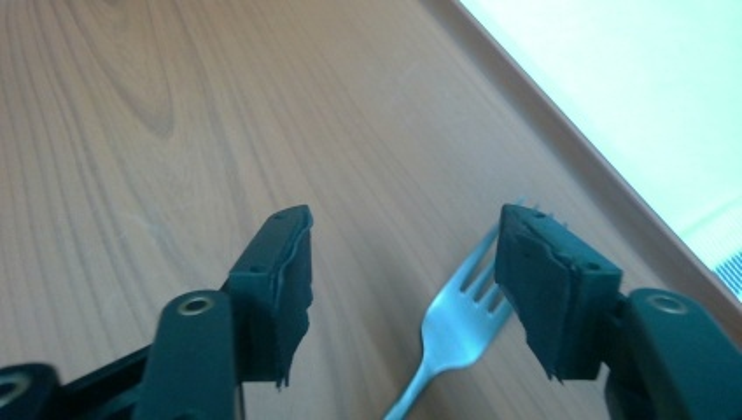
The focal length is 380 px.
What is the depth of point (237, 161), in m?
0.17
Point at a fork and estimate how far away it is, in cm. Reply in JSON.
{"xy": [462, 326], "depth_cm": 13.8}
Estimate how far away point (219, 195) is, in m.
0.16
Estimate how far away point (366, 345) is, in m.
0.14
